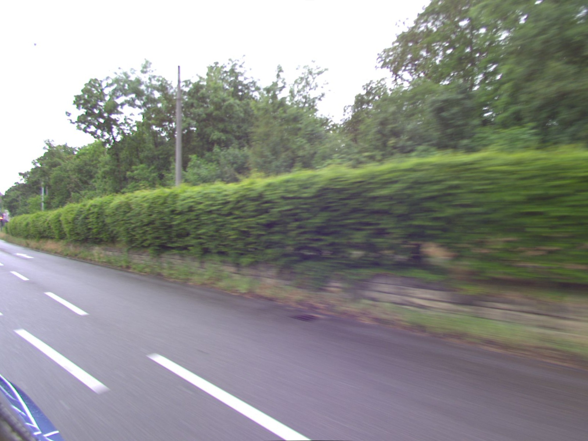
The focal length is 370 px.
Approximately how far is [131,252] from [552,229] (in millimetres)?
14182

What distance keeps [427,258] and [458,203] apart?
53.7 inches

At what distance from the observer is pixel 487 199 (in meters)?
4.86

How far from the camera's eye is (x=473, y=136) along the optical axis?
1355 cm

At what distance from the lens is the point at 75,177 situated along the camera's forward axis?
47554 mm

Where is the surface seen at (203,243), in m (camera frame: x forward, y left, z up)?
(10.41, 2.52, -0.64)

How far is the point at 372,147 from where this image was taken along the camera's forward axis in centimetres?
1596

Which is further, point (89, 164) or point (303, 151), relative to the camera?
point (89, 164)

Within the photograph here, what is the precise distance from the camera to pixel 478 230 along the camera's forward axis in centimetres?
550

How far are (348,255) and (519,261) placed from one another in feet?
10.5

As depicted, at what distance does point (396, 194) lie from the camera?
575cm

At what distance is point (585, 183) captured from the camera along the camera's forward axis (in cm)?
413

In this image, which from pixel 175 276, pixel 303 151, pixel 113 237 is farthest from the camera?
pixel 303 151

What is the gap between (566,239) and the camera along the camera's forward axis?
4.80 meters

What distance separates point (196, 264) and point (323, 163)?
834 cm

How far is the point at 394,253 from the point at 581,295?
2747 millimetres

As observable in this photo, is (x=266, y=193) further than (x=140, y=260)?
No

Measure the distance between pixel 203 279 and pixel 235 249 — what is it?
1.63m

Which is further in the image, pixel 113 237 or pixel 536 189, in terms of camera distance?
pixel 113 237

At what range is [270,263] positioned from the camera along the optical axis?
8524mm

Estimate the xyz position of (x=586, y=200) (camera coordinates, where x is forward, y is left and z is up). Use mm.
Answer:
(4144, -3437, 232)

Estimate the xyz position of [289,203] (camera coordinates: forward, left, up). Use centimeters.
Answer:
(742, 9, 33)

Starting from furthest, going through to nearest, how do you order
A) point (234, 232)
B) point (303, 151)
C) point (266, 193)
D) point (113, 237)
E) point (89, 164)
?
1. point (89, 164)
2. point (303, 151)
3. point (113, 237)
4. point (234, 232)
5. point (266, 193)
